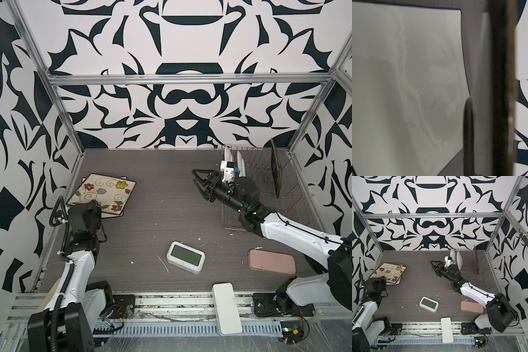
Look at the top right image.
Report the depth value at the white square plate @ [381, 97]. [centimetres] 19.3 cm or so.
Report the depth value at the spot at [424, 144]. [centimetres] 23.7 cm or so.
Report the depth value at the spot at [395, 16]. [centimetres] 20.3 cm or so.
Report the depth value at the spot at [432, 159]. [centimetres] 24.5 cm or so.
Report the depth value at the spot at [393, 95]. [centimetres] 20.4 cm or so.
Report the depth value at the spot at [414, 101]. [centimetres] 22.6 cm or so.
